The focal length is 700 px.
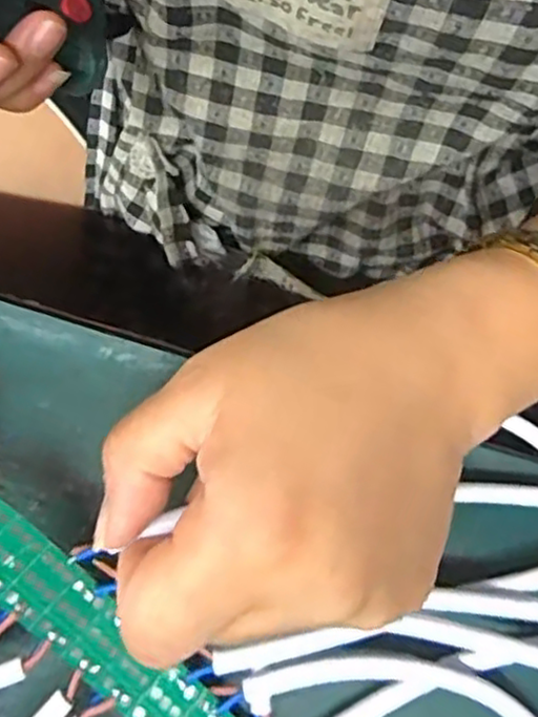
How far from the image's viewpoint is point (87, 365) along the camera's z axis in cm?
24.5

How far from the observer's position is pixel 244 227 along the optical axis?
0.329 metres

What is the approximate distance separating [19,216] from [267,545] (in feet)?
1.040

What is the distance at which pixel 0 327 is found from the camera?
24.3 centimetres

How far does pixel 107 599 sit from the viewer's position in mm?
219

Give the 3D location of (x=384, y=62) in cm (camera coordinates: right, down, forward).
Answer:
(3.8, -9.9, 21.9)

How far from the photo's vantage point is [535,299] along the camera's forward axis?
0.209m

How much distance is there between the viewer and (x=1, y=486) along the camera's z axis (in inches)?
9.43

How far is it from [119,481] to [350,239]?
0.206m

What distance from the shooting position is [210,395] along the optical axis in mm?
185

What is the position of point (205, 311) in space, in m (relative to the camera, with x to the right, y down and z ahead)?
(-0.039, -0.031, 0.424)

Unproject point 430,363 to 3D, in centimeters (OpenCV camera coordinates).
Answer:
(4.3, 0.0, 19.4)

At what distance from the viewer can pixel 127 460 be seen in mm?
192

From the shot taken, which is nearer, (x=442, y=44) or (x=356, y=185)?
(x=442, y=44)

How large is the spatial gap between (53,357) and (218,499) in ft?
0.337

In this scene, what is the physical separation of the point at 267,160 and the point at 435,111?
7.3 centimetres

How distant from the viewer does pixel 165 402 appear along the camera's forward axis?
19.3 centimetres

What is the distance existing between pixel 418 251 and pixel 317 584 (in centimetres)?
23.3

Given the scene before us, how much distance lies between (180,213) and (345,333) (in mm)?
186
